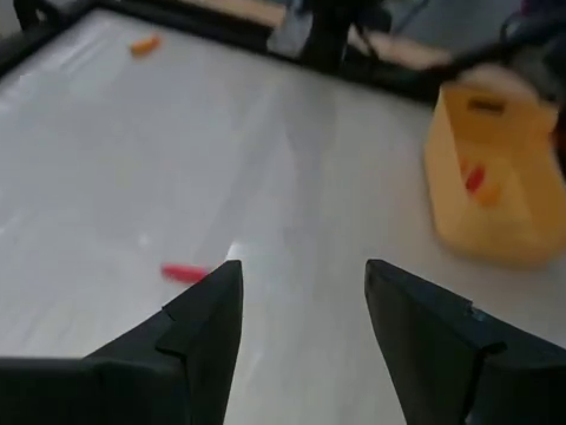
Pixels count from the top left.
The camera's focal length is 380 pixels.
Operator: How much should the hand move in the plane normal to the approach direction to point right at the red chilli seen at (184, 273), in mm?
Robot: left 86, then down 109
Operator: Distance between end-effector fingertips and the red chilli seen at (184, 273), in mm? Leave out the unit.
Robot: 249
